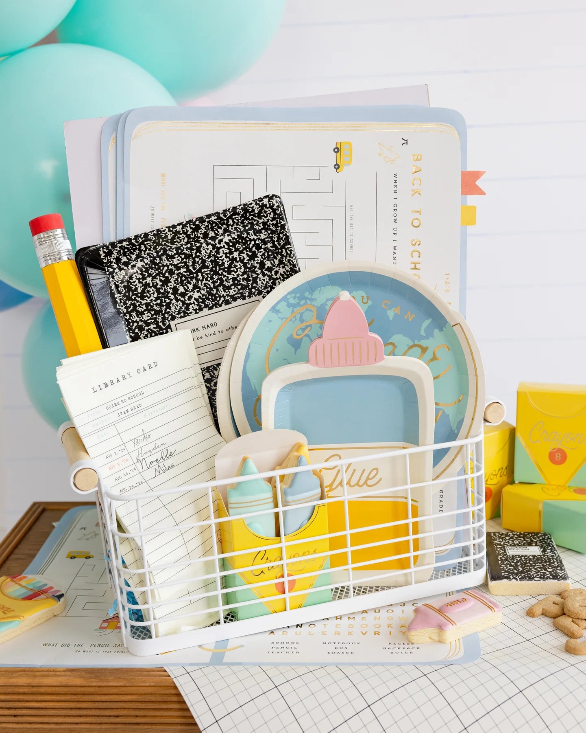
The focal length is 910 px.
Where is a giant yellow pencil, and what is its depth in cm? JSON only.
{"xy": [64, 284], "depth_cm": 75.9}
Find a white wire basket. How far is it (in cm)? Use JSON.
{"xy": [296, 556], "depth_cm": 72.8}
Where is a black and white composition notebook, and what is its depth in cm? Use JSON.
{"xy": [189, 278], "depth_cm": 80.8}
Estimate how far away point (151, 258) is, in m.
0.803
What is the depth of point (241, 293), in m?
0.815
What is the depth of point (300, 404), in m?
0.772
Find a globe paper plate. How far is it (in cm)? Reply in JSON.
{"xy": [388, 319], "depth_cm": 78.9}
